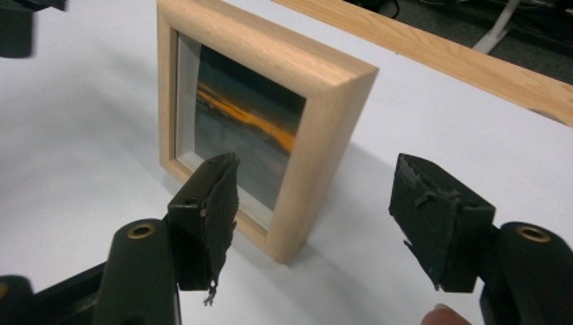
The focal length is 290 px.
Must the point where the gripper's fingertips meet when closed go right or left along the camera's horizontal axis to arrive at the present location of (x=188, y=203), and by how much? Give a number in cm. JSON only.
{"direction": "left", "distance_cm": 3.1}

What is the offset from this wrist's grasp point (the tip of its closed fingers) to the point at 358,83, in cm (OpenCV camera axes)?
(2.0, -3.8, 0.4)

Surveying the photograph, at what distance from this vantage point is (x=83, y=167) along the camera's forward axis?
0.23m

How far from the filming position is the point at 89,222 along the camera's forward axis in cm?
20.5

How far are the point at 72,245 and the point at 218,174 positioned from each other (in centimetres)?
17.8

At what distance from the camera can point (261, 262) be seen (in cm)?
18.8

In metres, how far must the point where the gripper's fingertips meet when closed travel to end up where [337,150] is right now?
0.03

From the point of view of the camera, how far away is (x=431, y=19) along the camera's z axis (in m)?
1.51

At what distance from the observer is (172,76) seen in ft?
0.56

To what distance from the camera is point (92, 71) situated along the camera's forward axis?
12.10 inches

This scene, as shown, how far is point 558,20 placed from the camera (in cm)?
143.0

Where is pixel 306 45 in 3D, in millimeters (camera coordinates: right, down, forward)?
(9, -50, 126)

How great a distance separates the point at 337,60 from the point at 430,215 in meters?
0.07

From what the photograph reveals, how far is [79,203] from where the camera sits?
214 millimetres

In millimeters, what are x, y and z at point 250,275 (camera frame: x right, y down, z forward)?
(-22, 71, 183)

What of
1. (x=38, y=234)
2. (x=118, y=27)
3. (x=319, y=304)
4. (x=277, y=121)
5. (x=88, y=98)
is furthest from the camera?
(x=118, y=27)

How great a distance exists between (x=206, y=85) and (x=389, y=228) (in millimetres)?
150

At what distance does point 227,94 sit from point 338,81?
0.246 feet

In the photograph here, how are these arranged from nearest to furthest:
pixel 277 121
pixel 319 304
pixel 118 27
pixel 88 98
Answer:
pixel 277 121 → pixel 319 304 → pixel 88 98 → pixel 118 27

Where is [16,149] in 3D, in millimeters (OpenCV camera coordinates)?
(-226, -10, 245)

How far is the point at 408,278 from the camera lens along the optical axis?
0.18 m

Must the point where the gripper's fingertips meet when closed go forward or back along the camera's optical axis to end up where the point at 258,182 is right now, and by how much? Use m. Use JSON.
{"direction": "forward", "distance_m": 0.064}

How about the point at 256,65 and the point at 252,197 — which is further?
the point at 252,197

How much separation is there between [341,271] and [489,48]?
1.57m

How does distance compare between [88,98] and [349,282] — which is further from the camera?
[88,98]

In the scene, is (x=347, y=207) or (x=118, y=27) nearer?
(x=347, y=207)

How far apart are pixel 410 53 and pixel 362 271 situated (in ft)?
0.91
